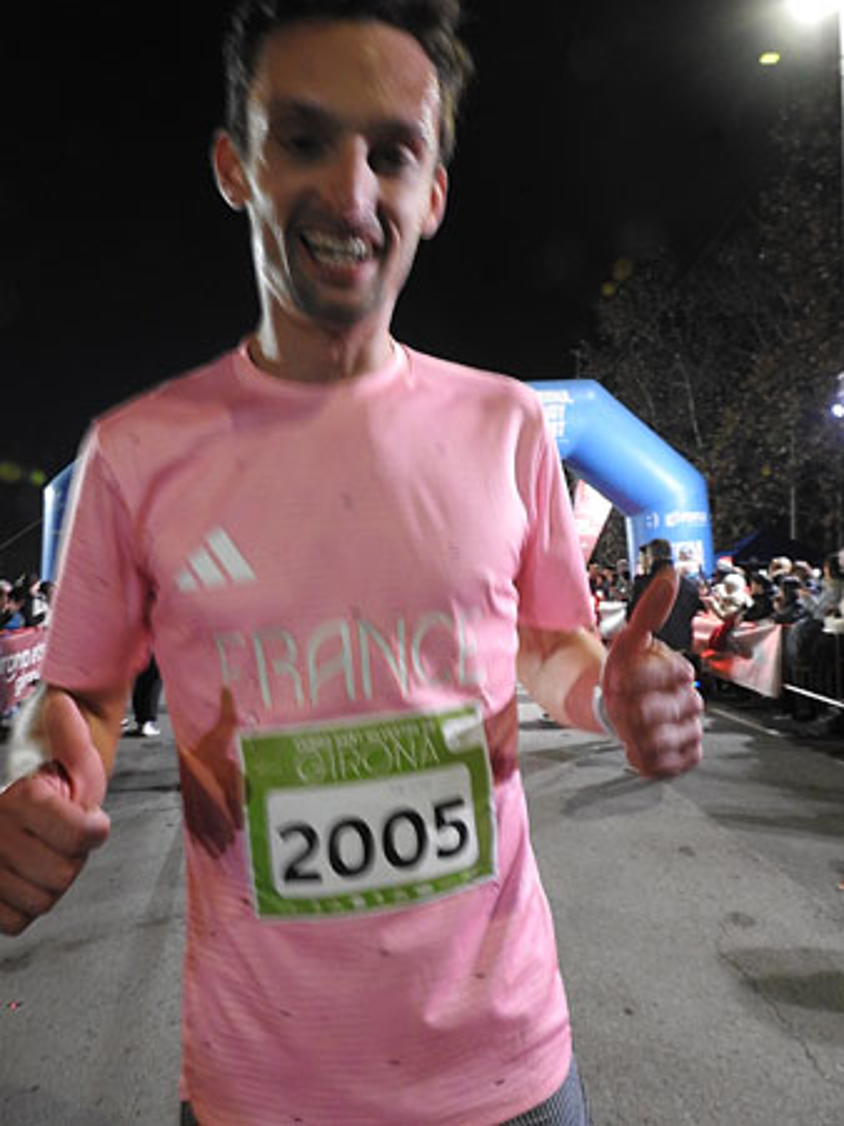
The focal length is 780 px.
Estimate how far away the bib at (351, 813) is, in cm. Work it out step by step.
Edge pixels: (244, 816), (495, 816)
Physical span ≈ 21.5 cm
Apparent span = 495 - 244 = 251 px
Distance = focal length × physical span / apparent span = 780 × 21.5 / 251 = 66.8 cm
